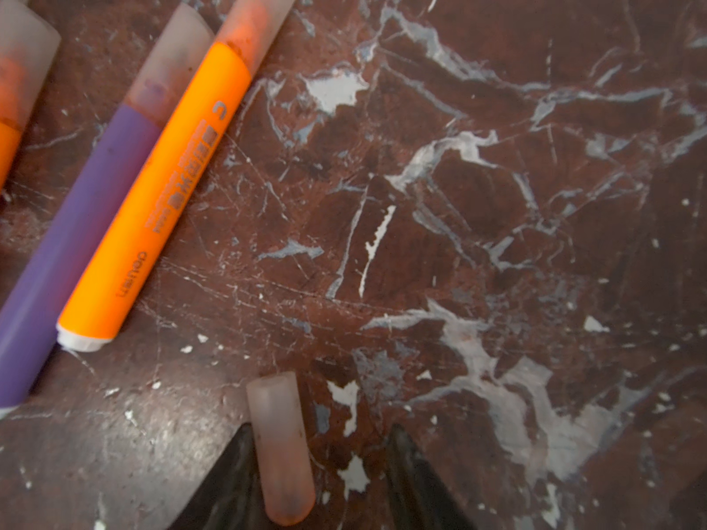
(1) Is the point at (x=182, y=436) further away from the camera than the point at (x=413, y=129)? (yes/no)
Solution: No
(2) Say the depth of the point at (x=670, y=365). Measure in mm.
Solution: 116
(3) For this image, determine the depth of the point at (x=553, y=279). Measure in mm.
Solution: 113
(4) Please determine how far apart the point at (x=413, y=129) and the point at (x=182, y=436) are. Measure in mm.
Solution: 126
